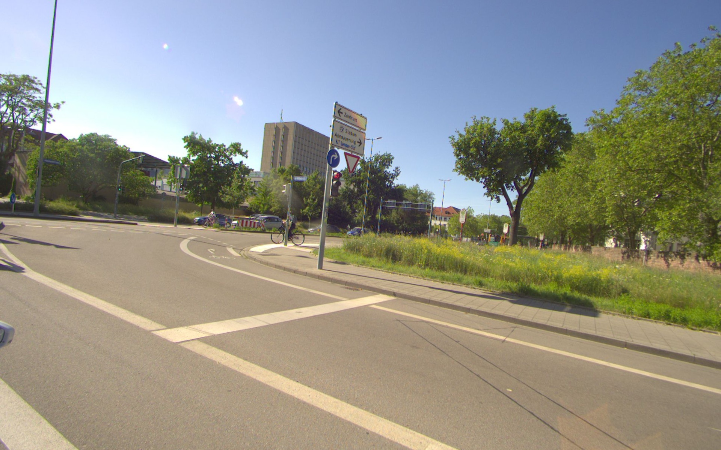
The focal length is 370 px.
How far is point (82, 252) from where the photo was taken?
10292 mm

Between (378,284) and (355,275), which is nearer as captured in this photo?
(378,284)

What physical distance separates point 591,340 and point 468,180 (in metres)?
22.4

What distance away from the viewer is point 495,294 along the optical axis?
10830mm

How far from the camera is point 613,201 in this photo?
34.1 meters

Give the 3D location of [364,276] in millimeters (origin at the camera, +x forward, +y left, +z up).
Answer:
(11683, -85, -1254)

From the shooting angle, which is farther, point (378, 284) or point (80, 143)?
point (80, 143)

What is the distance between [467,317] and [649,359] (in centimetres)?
322

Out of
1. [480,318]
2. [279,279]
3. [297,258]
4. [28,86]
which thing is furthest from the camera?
[28,86]

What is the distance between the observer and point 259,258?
44.6ft

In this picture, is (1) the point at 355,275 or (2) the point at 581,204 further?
(2) the point at 581,204

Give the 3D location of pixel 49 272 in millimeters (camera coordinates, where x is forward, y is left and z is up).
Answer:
(7149, 6024, -704)

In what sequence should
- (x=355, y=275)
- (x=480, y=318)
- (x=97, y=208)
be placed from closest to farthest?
(x=480, y=318) → (x=355, y=275) → (x=97, y=208)

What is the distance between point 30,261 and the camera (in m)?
8.05

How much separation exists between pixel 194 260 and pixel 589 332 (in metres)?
10.9

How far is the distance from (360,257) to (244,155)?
150 feet

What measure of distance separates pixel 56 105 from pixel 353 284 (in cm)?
6689

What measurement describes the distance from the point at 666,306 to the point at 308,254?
12.2m

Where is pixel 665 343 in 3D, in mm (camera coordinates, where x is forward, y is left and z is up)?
(7273, -5954, -2056)

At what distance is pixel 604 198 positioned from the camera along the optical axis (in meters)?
37.8

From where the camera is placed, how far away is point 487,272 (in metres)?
13.2

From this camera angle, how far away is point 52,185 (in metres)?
37.4

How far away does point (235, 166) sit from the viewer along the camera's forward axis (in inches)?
2161
